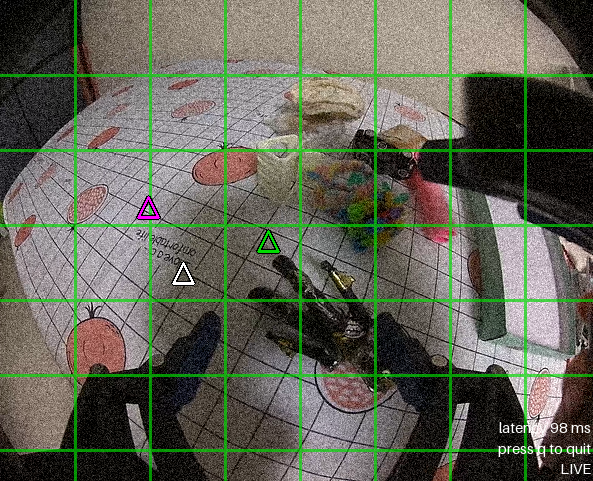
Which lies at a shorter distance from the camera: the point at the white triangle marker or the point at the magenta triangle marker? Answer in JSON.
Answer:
{"result": "point at the white triangle marker"}
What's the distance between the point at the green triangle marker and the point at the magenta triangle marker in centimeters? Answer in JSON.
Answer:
{"result_cm": 12.1}
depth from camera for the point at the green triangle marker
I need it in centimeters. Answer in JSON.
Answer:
{"result_cm": 16.7}
